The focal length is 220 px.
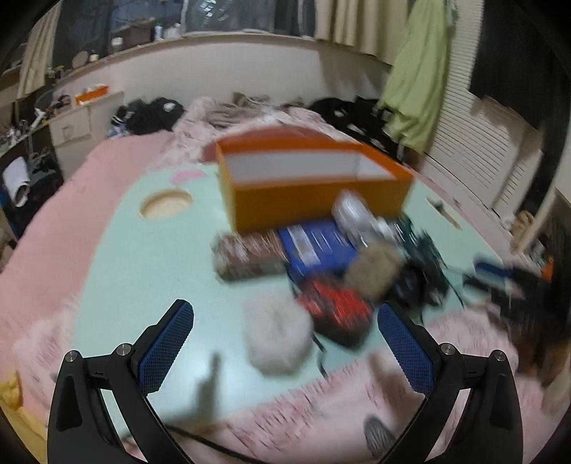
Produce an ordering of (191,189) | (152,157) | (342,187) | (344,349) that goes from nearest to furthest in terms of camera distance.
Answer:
(344,349), (342,187), (191,189), (152,157)

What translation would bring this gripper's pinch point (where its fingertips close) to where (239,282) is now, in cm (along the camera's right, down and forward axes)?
(-3.7, 0.1, 4.9)

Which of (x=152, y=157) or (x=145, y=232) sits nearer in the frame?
(x=145, y=232)

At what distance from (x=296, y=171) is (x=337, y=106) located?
3.878ft

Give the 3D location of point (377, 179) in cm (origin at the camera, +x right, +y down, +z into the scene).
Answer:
(10.4, -6.6, 22.1)

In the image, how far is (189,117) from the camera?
916 mm

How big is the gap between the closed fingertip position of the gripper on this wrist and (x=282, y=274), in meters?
0.061

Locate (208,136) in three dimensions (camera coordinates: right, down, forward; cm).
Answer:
(-30.3, -41.4, 78.5)

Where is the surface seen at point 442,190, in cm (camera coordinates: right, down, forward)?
(79.7, -24.3, 87.1)

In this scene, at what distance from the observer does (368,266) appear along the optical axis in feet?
0.518

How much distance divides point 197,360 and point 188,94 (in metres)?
1.441

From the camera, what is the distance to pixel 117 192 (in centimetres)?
51.8

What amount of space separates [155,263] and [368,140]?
1.286 meters

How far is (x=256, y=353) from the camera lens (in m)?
0.114

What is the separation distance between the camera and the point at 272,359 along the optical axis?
113 millimetres

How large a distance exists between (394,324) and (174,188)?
1.006ft

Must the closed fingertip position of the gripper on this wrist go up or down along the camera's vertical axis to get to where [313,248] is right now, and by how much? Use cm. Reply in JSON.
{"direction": "up", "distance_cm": 2.7}

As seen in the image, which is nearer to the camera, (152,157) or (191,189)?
(191,189)

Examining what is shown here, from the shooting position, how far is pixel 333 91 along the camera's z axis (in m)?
1.175

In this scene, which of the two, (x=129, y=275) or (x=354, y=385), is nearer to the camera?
(x=354, y=385)

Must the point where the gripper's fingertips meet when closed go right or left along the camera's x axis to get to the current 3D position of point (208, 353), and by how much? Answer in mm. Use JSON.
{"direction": "left", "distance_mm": 51}

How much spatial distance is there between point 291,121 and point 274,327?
0.652 metres

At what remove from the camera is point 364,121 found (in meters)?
1.128

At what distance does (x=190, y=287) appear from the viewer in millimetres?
169

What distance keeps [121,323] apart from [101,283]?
54 mm

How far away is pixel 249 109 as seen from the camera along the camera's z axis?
100.6 centimetres

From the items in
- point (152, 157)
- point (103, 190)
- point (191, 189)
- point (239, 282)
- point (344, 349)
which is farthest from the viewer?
point (152, 157)
